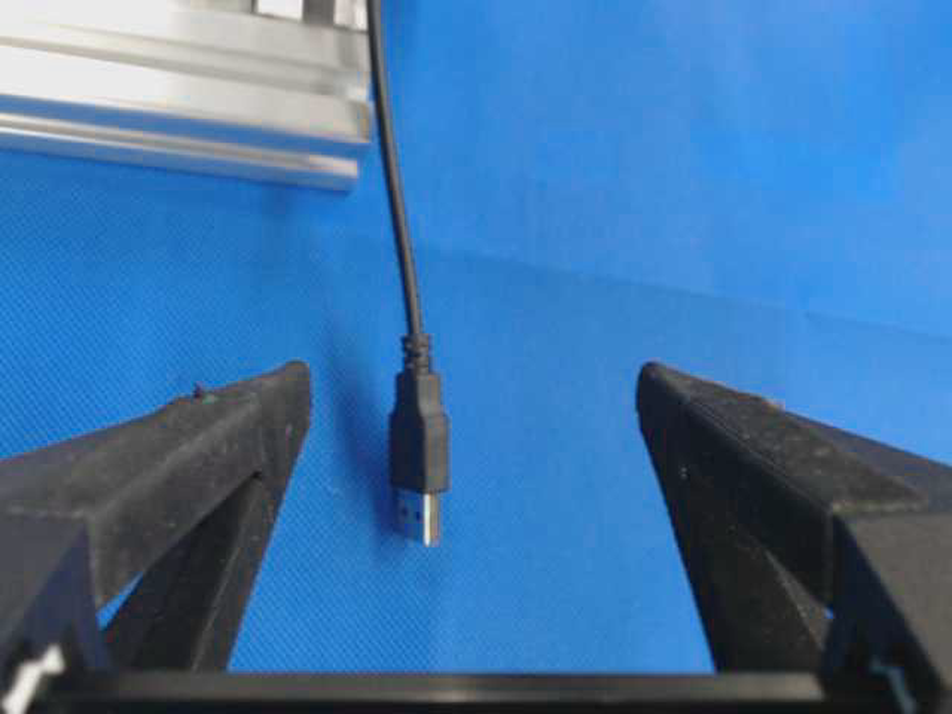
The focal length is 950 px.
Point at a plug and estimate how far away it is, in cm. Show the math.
Position in the image: (418, 417)
Edge pixels: (419, 336), (419, 540)
Apparent size = 540 − 336 = 204 px
True size ≈ 4.6 cm
Distance from the camera = focal length × true size / apparent size = 950 × 4.6 / 204 = 21.4 cm
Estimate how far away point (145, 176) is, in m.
0.229
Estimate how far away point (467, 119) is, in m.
0.260
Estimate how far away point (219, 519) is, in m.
0.126
